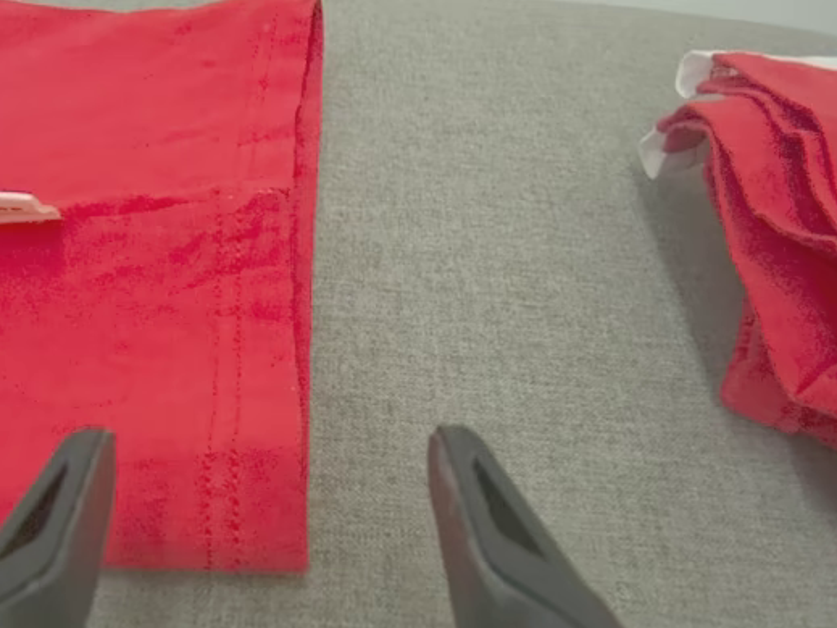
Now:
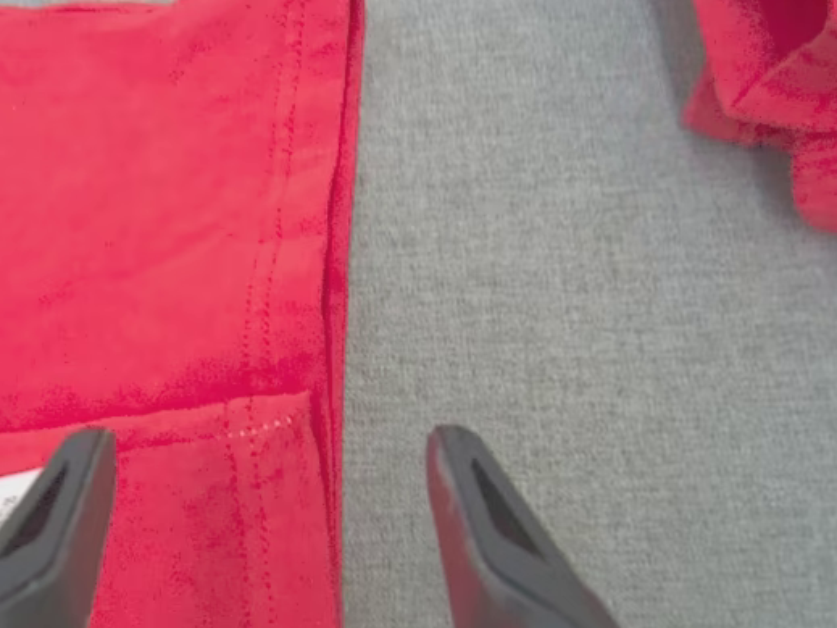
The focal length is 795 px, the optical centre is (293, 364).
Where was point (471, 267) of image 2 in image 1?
hidden
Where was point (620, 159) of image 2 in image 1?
[659, 427]
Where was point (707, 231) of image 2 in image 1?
[754, 516]
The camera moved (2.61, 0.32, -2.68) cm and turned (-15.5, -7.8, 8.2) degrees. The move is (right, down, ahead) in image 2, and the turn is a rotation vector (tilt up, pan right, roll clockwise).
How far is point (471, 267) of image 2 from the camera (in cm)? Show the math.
In image 1: hidden, so can't triangulate
Estimated depth ≈ 18.2 cm
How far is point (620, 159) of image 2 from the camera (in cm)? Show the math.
In image 1: (659, 427)
Lens distortion: small
Corrected for the turn = (659, 427) rotated by (15.5, 7.8, -8.2) degrees = (801, 139)
Parallax in x = 801 - 620 = 181 px
Pixels from centre = 801 - 293 = 508 px
Depth = (focal length · move right - pixels from centre · move ahead) / parallax = (795 · 2.61 - 508 · (-2.68)) / 181 = (2074.95 - (-1361.44)) / 181 = 3436.39 / 181 = 19.0 cm
